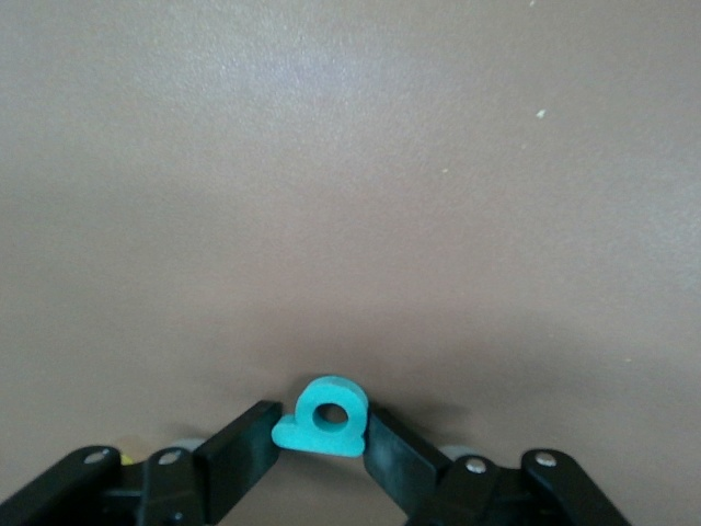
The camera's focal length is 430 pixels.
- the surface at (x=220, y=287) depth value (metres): 0.15
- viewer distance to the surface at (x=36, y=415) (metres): 0.16
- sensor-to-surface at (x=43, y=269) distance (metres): 0.15
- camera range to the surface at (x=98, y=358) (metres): 0.15
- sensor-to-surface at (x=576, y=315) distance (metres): 0.14
